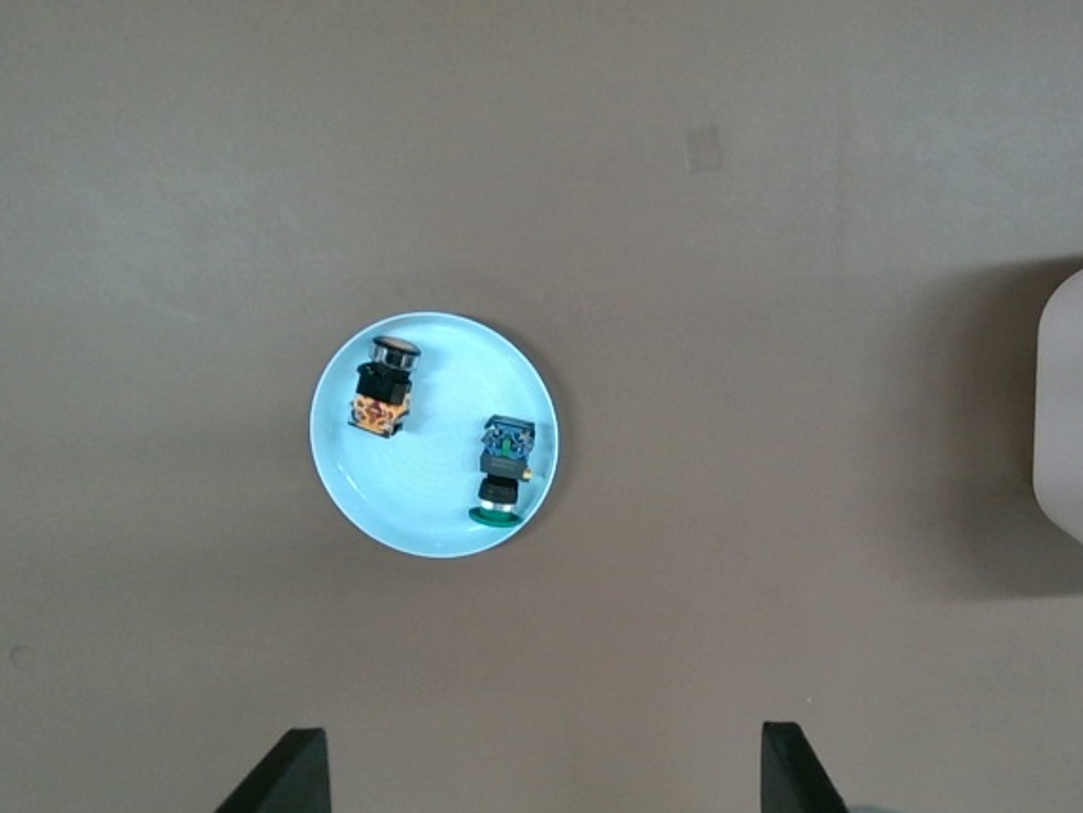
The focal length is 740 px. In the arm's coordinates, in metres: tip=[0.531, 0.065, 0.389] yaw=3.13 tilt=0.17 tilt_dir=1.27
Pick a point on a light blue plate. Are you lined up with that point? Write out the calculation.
Light blue plate: at (407, 486)
Going straight down, the gripper lands at: (607, 413)
Error right in the picture ≈ -0.154 m
Error up in the picture ≈ -0.055 m
Picture right, in the arm's axes = (cos(yaw), sin(yaw)) = (cos(3.13), sin(3.13)) = (-1.000, 0.012)
Picture up, in the arm's axes = (-sin(yaw), cos(yaw)) = (-0.012, -1.000)
Move = error right · picture right + error up · picture up = -0.154 · (-1.000, 0.012) + (-0.055) · (-0.012, -1.000) = (0.155, 0.053) m
Target = tip + move = (0.531, 0.065) + (0.155, 0.053) = (0.686, 0.118) m
Distance to move = √(0.155² + 0.053²) = 0.164 m
Lined up (within 0.02 m)? 0.164 ≥ 0.02, so no
